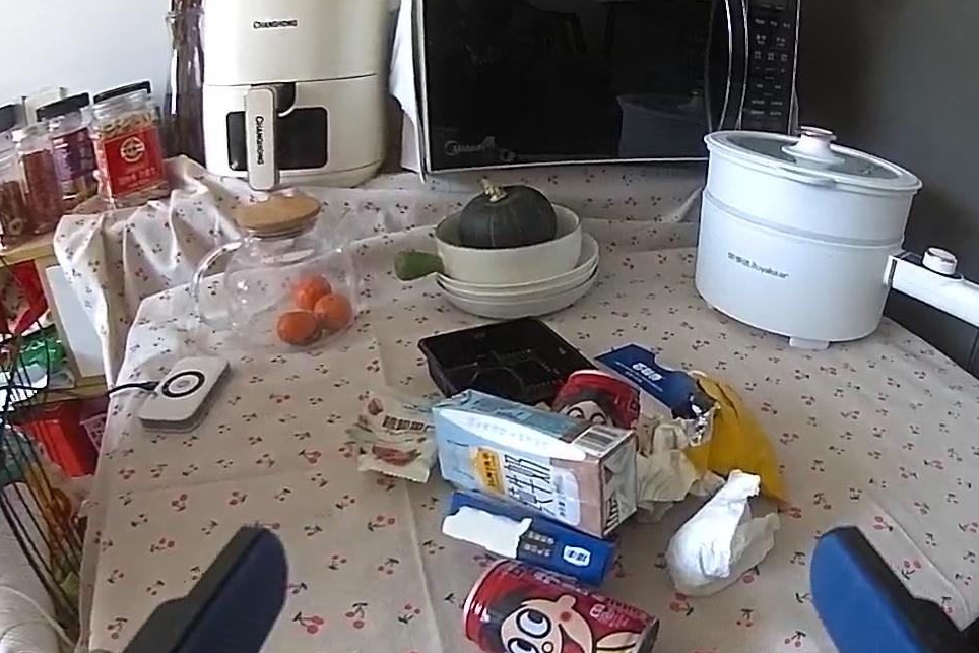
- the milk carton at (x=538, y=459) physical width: 54 mm
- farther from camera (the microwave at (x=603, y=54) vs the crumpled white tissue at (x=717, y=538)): The microwave
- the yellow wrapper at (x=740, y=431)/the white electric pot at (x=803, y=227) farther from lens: The white electric pot
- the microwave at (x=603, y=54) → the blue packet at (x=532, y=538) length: 525 mm
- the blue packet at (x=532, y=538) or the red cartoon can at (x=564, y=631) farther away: The blue packet
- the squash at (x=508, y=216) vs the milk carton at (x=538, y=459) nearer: The milk carton
